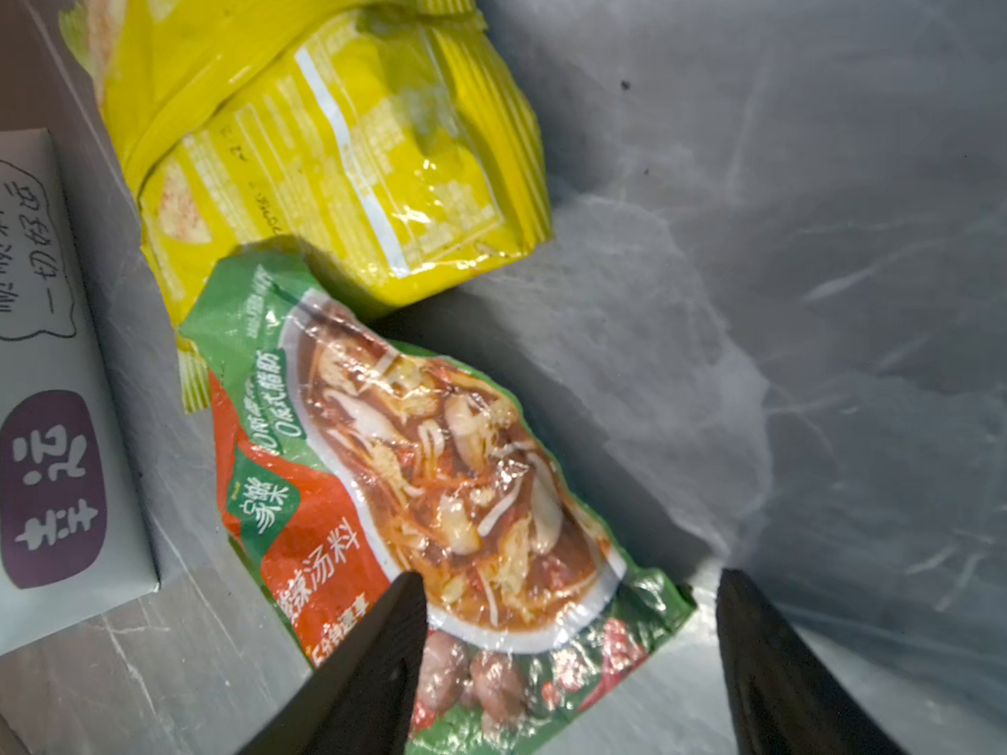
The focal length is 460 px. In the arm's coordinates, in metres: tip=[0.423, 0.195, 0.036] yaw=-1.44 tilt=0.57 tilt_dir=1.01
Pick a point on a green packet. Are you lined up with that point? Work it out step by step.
Green packet: at (387, 469)
Going straight down, the gripper lands at: (571, 586)
Offset right in the picture ~ -0.045 m
Offset up in the picture ~ 0.019 m
Picture right, in the arm's axes = (cos(yaw), sin(yaw)) = (cos(-1.44), sin(-1.44)) = (0.130, -0.991)
Picture up, in the arm's axes = (-sin(yaw), cos(yaw)) = (0.991, 0.130)
Move = offset right * picture right + offset up * picture up = -0.045 * (0.130, -0.991) + 0.019 * (0.991, 0.130) = (0.013, 0.047) m
New position = tip + move = (0.423, 0.195) + (0.013, 0.047) = (0.436, 0.242) m
Length of the move = sqrt(0.013**2 + 0.047**2) = 0.049 m
Lined up (within 0.02 m)? 0.049 >= 0.02, so no
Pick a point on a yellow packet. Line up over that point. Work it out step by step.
Yellow packet: at (318, 115)
Going straight down, the gripper lands at: (571, 586)
Offset right in the picture ~ -0.053 m
Offset up in the picture ~ 0.094 m
Picture right, in the arm's axes = (cos(yaw), sin(yaw)) = (cos(-1.44), sin(-1.44)) = (0.130, -0.991)
Picture up, in the arm's axes = (-sin(yaw), cos(yaw)) = (0.991, 0.130)
Move = offset right * picture right + offset up * picture up = -0.053 * (0.130, -0.991) + 0.094 * (0.991, 0.130) = (0.086, 0.065) m
New position = tip + move = (0.423, 0.195) + (0.086, 0.065) = (0.509, 0.260) m
Length of the move = sqrt(0.086**2 + 0.065**2) = 0.108 m
Lined up before the move (within 0.02 m)? 0.108 >= 0.02, so no
